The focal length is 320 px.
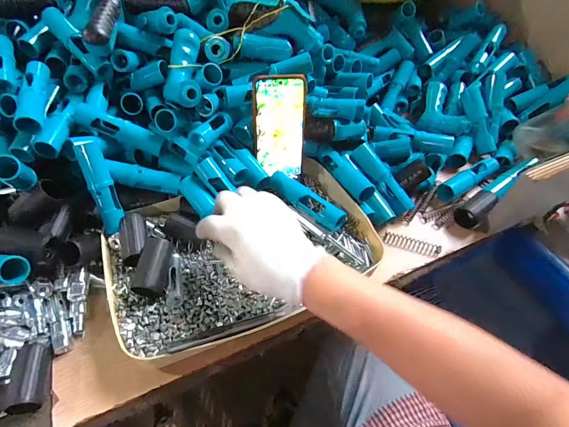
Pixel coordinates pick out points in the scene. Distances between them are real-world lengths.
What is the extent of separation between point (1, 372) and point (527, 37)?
3.393 feet

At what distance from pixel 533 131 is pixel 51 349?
0.798m

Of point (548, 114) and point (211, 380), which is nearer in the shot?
point (548, 114)

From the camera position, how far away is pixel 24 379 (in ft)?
0.991

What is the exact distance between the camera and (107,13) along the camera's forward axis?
0.420 metres

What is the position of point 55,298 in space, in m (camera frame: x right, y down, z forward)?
(-0.286, 0.106, 0.370)

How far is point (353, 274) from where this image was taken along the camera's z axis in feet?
1.021

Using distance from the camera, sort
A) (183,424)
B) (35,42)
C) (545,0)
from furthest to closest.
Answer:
1. (183,424)
2. (545,0)
3. (35,42)

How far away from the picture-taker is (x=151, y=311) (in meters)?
0.338

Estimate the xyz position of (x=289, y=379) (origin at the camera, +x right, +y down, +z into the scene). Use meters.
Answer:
(0.008, 0.423, 0.818)

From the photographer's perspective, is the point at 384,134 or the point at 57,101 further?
the point at 384,134

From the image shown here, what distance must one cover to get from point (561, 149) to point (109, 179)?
0.693 m

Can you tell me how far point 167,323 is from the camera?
1.086ft

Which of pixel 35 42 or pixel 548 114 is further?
pixel 548 114

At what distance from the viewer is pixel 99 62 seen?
421 mm

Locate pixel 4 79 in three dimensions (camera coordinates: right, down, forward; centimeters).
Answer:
(-37.2, -17.8, 38.9)

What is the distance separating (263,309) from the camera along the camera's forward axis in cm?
36.0

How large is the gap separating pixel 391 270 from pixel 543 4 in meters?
0.630

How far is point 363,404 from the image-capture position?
46.7 cm

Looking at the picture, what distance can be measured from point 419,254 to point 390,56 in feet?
1.445

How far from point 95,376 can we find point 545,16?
3.143 ft

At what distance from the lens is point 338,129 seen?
48.5cm

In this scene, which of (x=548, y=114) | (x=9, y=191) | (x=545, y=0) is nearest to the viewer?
(x=9, y=191)
